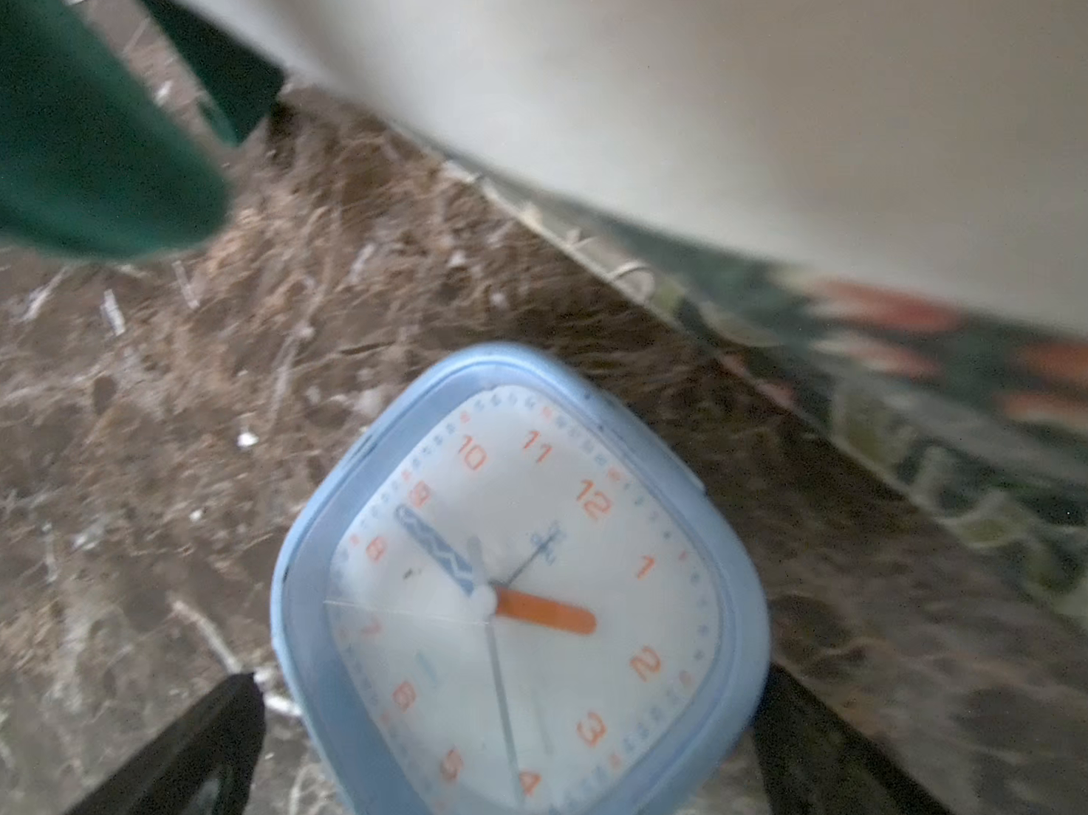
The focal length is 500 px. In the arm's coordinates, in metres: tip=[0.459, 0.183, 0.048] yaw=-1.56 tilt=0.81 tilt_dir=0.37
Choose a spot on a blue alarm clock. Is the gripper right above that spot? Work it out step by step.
Blue alarm clock: at (519, 616)
Where the gripper would land: (511, 694)
Offset right in the picture ≈ 0.002 m
Offset up in the picture ≈ 0.014 m
Picture right, in the arm's axes = (cos(yaw), sin(yaw)) = (cos(-1.56), sin(-1.56)) = (0.011, -1.000)
Picture up, in the arm's axes = (-sin(yaw), cos(yaw)) = (1.000, 0.011)
Move = offset right * picture right + offset up * picture up = 0.002 * (0.011, -1.000) + 0.014 * (1.000, 0.011) = (0.014, -0.002) m
Goal = tip + move = (0.459, 0.183) + (0.014, -0.002) = (0.473, 0.181) m
Length of the move = sqrt(0.014^2 + (-0.002)^2) = 0.014 m
Lined up (within 0.02 m)? 0.014 < 0.02, so yes
